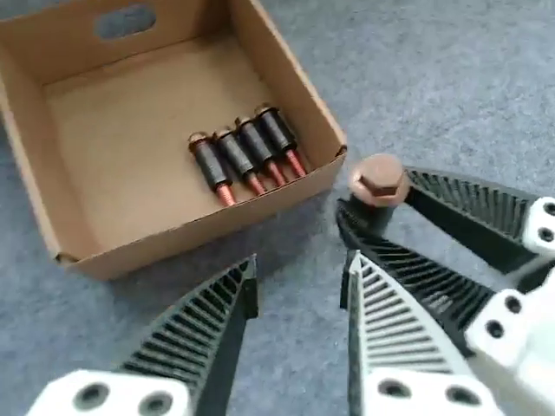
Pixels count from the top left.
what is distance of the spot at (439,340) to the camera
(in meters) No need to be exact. That's 0.09 meters.
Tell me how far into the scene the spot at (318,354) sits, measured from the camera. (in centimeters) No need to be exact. The depth is 26 centimeters.
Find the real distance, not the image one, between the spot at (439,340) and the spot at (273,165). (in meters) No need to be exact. approx 0.21 meters
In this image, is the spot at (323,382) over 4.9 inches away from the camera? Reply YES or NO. YES
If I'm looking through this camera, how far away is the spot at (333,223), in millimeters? Maybe 287 millimeters.
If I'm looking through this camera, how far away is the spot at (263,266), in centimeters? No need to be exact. 27 centimeters, roughly.
